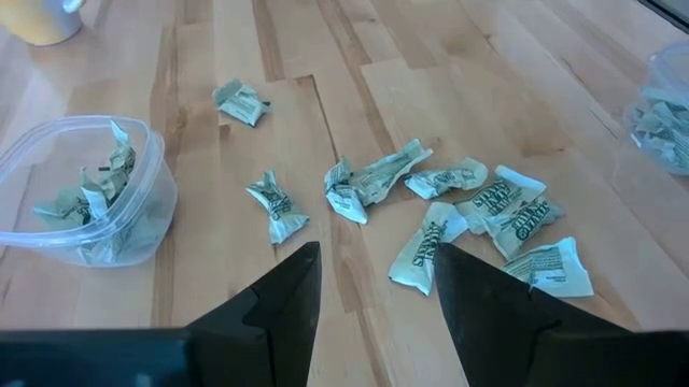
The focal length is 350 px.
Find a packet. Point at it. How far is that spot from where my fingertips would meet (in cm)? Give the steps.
Where the fingertips would meet: pixel (380, 258), depth ≈ 11.0 cm
Packet: pixel (444, 226), depth ≈ 21.4 cm
Forward = object depth - fingertip depth = 21.4 - 11.0 = 10.4 cm
Right of the fingertips ≈ 4.9 cm
Down from the fingertips ≈ -0.1 cm
Straight-line distance = √(forward² + right² + down²) = √(10.4² + 4.9² + (-0.1)²) = 11.5 cm
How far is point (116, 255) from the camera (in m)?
0.205
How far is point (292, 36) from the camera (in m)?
0.357
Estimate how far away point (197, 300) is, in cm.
20.3
